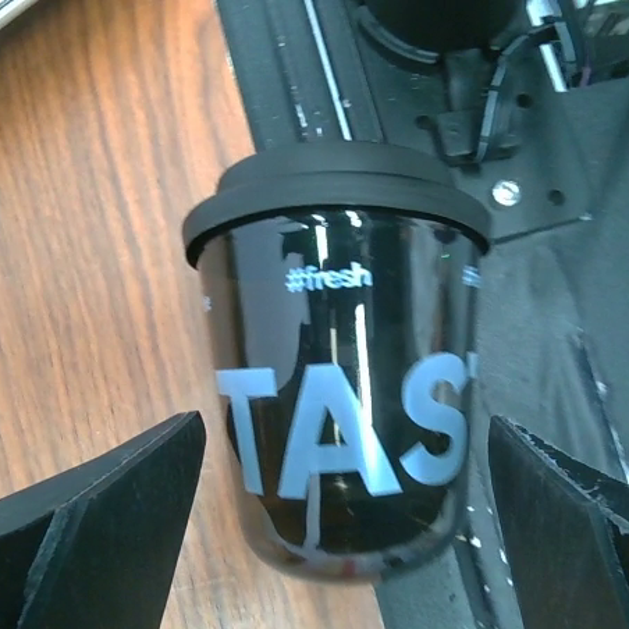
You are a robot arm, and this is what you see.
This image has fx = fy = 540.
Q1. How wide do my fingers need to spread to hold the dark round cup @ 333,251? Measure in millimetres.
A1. Approx. 69 millimetres.

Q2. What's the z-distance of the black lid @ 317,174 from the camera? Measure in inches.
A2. Approx. 4.8 inches.

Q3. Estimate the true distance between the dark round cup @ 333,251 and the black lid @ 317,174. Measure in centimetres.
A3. Approx. 1.8 centimetres.

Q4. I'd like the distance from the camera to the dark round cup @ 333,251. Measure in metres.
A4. Approx. 0.122 metres.

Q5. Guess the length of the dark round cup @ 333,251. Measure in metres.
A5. Approx. 0.105 metres.

